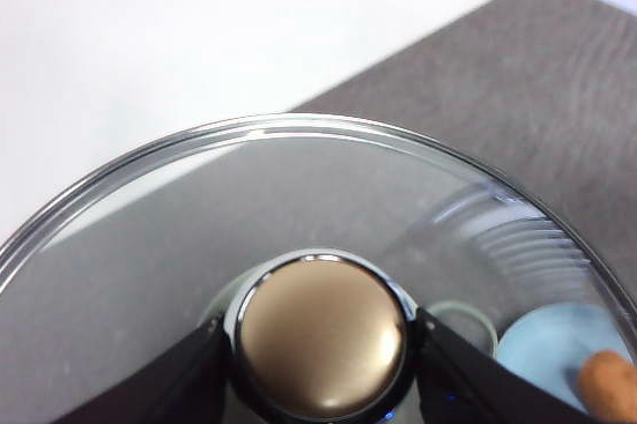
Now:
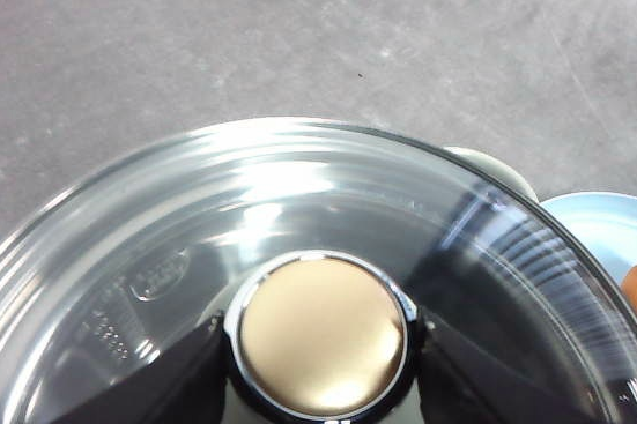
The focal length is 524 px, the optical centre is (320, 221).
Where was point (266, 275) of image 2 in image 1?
moved
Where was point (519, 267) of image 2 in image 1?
hidden
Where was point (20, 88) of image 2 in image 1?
[189, 251]
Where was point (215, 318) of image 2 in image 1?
on the gripper
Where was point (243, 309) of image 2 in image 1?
moved
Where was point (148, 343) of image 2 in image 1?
hidden
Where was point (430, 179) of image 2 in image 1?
hidden
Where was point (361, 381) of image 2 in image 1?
moved
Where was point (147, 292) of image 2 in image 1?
hidden
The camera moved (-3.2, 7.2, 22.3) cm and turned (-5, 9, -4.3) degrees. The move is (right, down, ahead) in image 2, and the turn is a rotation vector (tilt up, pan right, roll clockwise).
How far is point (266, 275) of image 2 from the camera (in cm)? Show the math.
In image 1: it moved, so can't triangulate
Depth by eye ≈ 11.7 cm
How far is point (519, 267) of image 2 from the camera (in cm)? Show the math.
In image 1: hidden, so can't triangulate
Depth by eye ≈ 17.9 cm
